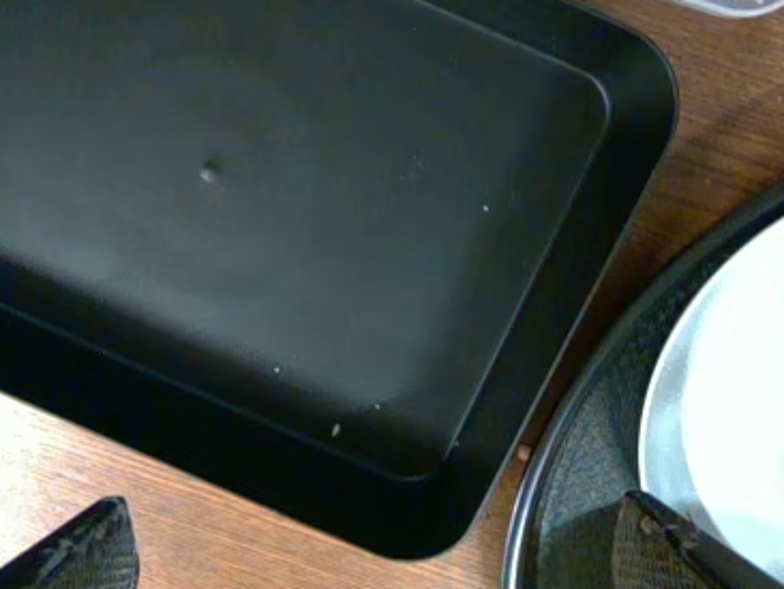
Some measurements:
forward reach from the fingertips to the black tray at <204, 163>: 179 millimeters
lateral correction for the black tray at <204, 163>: left
